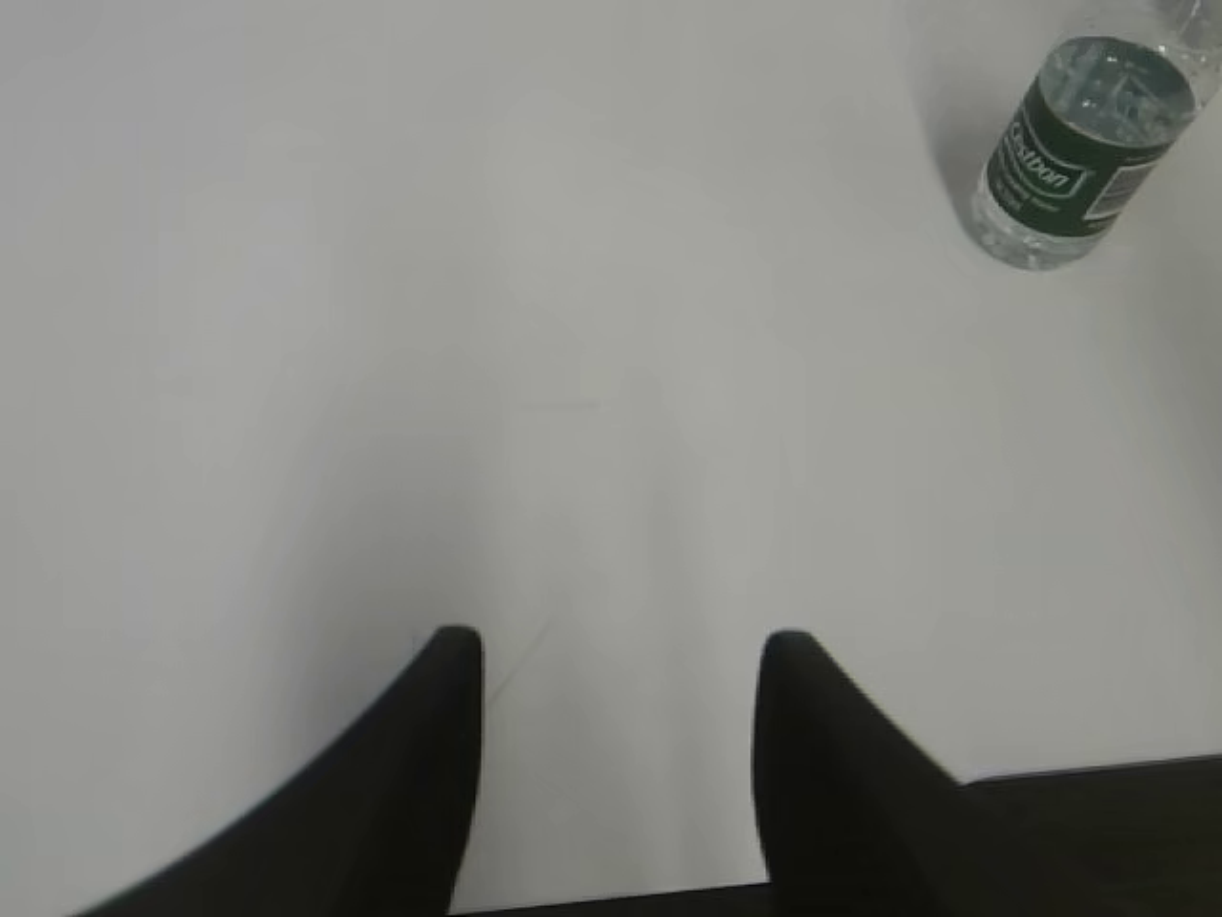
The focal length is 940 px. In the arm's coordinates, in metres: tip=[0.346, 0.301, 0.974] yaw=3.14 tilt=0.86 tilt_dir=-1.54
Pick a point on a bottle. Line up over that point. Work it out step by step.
Bottle: pixel (1081, 132)
Going straight down, the gripper lands at: (639, 831)
Error right in the picture: about 0.176 m
Error up in the picture: about 0.251 m
Picture right, in the arm's axes = (cos(yaw), sin(yaw)) = (cos(3.14), sin(3.14)) = (-1.000, 0.002)
Picture up, in the arm's axes = (-sin(yaw), cos(yaw)) = (-0.002, -1.000)
Move = error right * picture right + error up * picture up = 0.176 * (-1.000, 0.002) + 0.251 * (-0.002, -1.000) = (-0.177, -0.251) m
New position = tip + move = (0.346, 0.301) + (-0.177, -0.251) = (0.169, 0.050) m
Length of the move = sqrt((-0.177)^2 + (-0.251)^2) = 0.307 m
Already lined up (within 0.02 m)? 0.307 >= 0.02, so no
